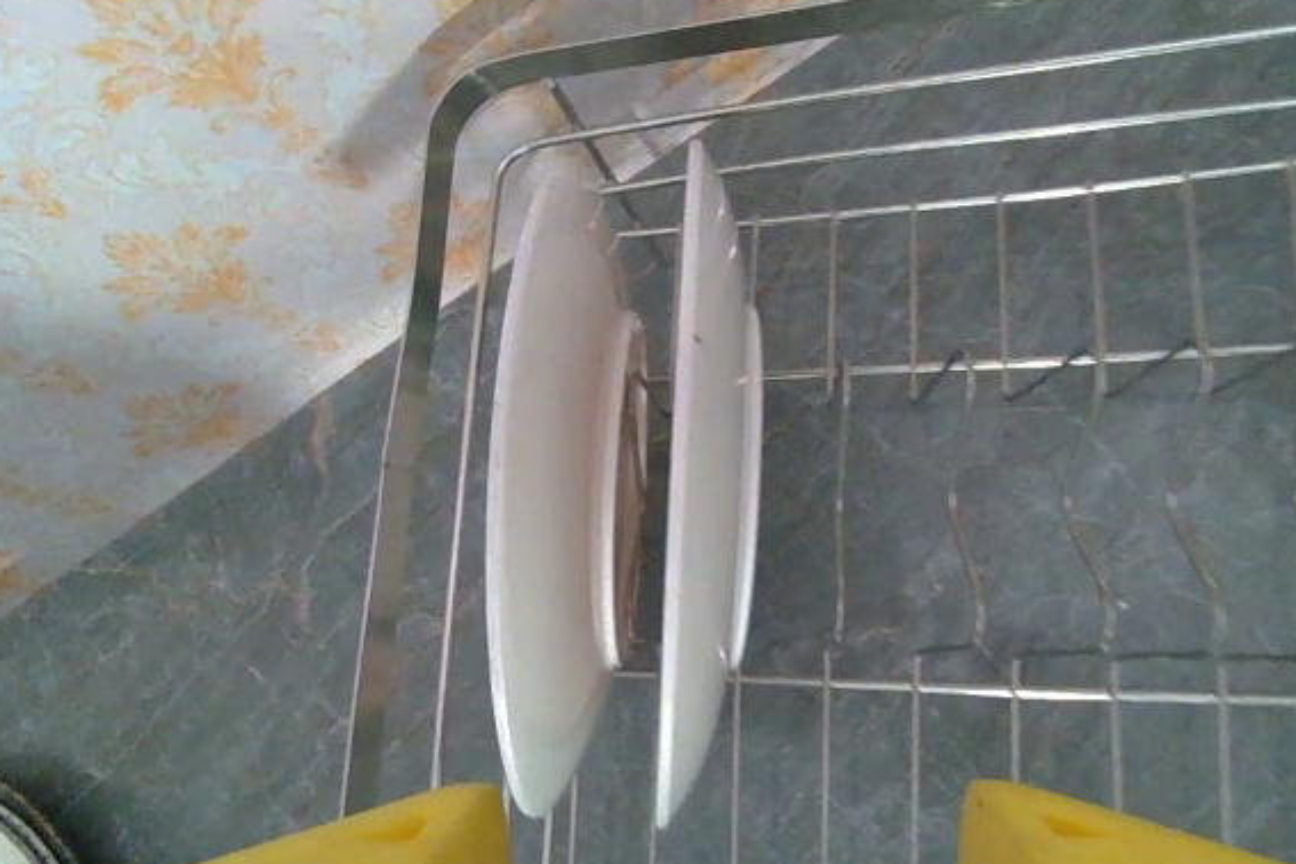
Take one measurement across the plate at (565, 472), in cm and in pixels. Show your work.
Real span: about 15.1 cm
Opposite edges: (539, 815), (589, 186)
Span in the image = sqrt((589 - 539)^2 + (815 - 186)^2) = 631 px
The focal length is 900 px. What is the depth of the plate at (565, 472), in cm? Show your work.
Depth = focal length * real span / span in the image = 900 * 15.1 / 631 = 21.5 cm
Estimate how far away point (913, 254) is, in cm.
34.3
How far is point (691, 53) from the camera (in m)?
0.278
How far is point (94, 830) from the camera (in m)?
0.412
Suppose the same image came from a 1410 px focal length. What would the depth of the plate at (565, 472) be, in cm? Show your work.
Depth = focal length * real span / span in the image = 1410 * 15.1 / 631 = 33.7 cm
